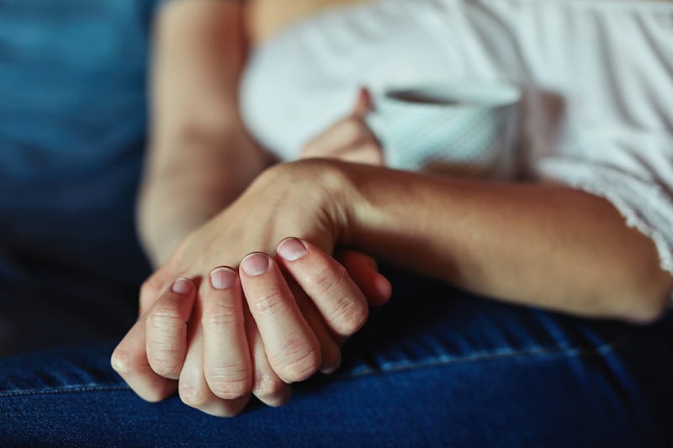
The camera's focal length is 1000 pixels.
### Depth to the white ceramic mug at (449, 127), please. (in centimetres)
I'd say 59.0 centimetres.

